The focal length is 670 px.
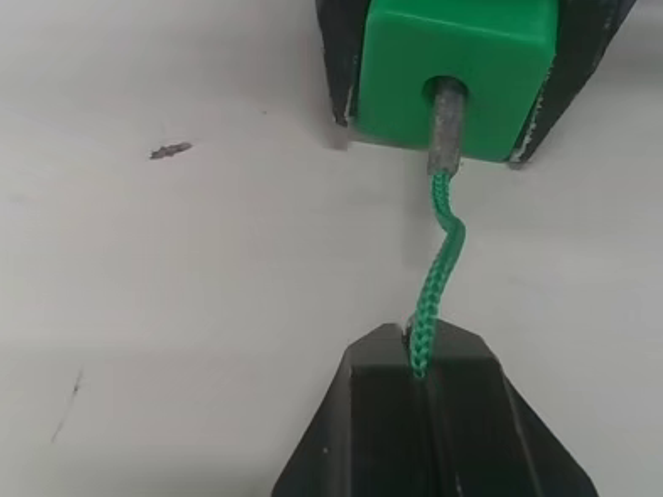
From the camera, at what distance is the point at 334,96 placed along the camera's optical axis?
0.11 meters

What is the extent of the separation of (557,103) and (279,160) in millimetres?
48

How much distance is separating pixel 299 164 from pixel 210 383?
0.04 m

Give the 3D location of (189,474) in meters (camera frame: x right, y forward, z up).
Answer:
(-0.019, 0.090, -0.031)

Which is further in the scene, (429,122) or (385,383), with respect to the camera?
(429,122)

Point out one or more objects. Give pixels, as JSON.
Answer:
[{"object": "lace", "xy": [437, 260]}]

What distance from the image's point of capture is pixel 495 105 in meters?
0.10

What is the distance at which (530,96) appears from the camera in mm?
101

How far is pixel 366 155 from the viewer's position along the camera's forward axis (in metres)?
0.12

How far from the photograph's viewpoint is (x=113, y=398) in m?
0.10

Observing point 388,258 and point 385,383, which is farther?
point 388,258

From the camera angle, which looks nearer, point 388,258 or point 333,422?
point 333,422

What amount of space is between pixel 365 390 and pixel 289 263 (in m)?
0.04

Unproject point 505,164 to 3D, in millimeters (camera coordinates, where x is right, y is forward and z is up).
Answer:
(31, 120, 15)

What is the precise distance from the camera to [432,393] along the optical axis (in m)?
0.07

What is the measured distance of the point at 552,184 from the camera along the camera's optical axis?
11.7 centimetres

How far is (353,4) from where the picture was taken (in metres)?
0.10

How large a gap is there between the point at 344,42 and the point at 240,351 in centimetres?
5.0
